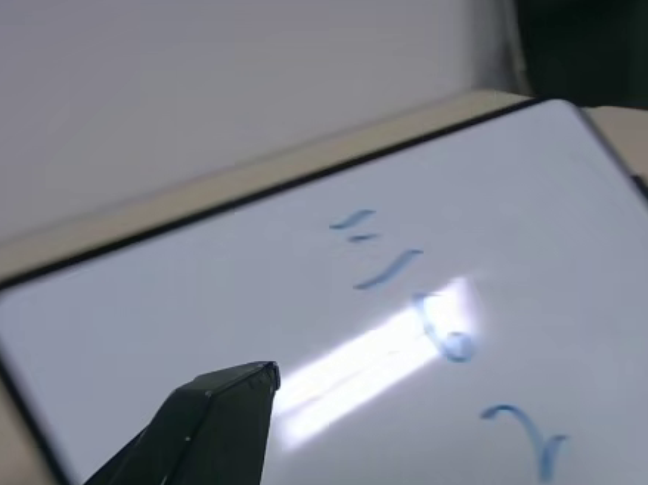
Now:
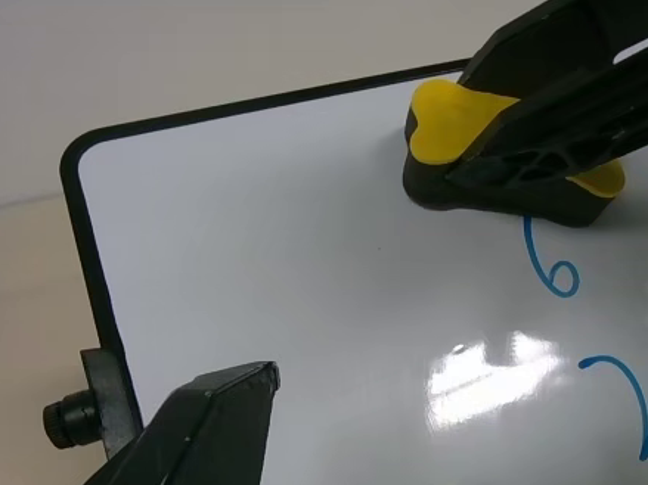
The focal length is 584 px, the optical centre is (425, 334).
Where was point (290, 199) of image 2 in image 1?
[210, 312]
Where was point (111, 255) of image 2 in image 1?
[43, 396]
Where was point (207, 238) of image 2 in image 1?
[139, 362]
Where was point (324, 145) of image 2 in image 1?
[231, 255]
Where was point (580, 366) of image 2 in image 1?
[482, 416]
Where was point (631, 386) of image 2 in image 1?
[525, 427]
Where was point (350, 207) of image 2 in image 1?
[268, 311]
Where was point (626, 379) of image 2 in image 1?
[520, 422]
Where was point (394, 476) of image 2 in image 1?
out of view
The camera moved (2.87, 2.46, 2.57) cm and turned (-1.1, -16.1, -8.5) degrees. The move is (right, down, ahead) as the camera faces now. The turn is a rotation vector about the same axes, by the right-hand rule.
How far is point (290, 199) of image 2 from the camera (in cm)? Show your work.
In image 1: (210, 312)
Lens distortion: small
Corrected for the turn = (210, 312) rotated by (1.1, 16.1, 8.5) degrees = (388, 284)
Parallax in x = 388 - 290 = 98 px
Pixels from centre = 388 - 425 = -37 px
Depth = (focal length · move right - pixels from centre · move ahead) / parallax = (584 · 2.87 - (-37) · 2.57) / 98 = (1676.08 - (-95.09)) / 98 = 1771.17 / 98 = 18.1 cm
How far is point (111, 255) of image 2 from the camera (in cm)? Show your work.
In image 1: (43, 396)
Lens distortion: too large to triangulate
Estimated depth ≈ 16.6 cm
